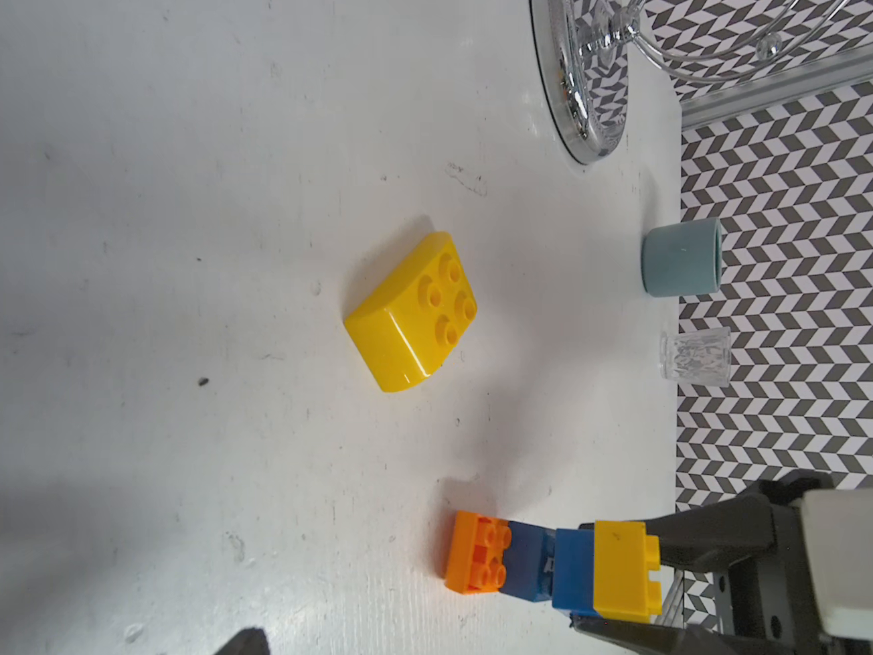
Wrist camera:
lateral delta fingertips to the orange oblong brick at (484, 538)
Answer in cm. -> 1.9 centimeters to the right.
left or right of the gripper, the small blue brick at (528, 557)? -> Right.
How far is the small blue brick at (528, 557) beyond where the jaws currently end, along the gripper axis in cm? -> 9.1 centimeters.
Determine if the end effector, advanced 20 centimeters along its pointing direction, would still be short of the orange oblong brick at (484, 538). True or false? -> False.
